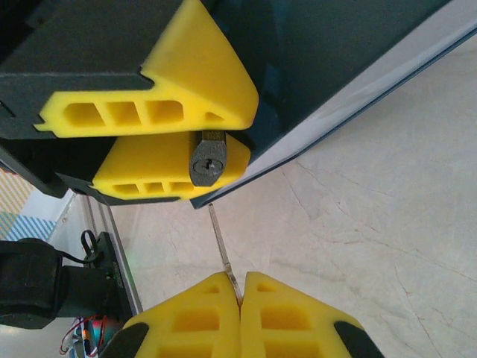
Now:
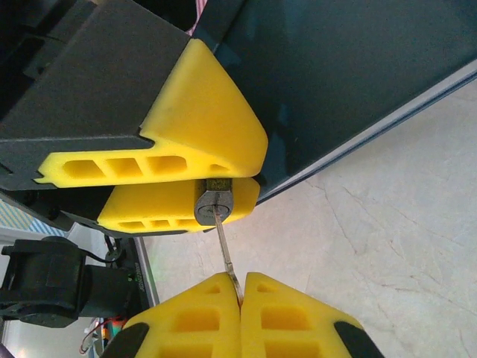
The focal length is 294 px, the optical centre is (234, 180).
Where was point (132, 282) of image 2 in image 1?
[110, 280]
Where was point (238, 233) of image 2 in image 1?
[208, 217]
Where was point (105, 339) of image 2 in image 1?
[86, 340]
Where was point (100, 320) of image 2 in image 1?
[79, 320]
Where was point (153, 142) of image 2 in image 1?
moved
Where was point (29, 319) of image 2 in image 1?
[4, 320]
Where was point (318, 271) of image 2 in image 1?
[279, 239]
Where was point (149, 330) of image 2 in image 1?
on the gripper
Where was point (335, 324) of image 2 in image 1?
on the gripper
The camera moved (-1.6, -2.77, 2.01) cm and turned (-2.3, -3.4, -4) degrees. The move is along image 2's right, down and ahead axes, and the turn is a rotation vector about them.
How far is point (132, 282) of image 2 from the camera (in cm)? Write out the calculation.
In image 1: (110, 280)
Lens distortion: small
With the camera's turn undone = (110, 280) rotated by (2.3, 3.4, 4) degrees = (125, 257)
Parallax in y = 257 - 282 = -25 px
Pixels from centre = 257 - 180 = 77 px
Depth = (focal length * move down - pixels from centre * move ahead) / parallax = (294 * (-2.77) - 77 * 2.01) / (-25) = (-814.38 - 154.77) / (-25) = -969.15 / (-25) = 38.8 cm
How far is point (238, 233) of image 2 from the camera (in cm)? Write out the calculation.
In image 1: (208, 217)
Lens distortion: small
With the camera's turn undone = (208, 217) rotated by (2.3, 3.4, 4) degrees = (223, 204)
Parallax in y = 204 - 233 = -29 px
Pixels from centre = 204 - 180 = 24 px
Depth = (focal length * move down - pixels from centre * move ahead) / parallax = (294 * (-2.77) - 24 * 2.01) / (-29) = (-814.38 - 48.24) / (-29) = -862.62 / (-29) = 29.7 cm
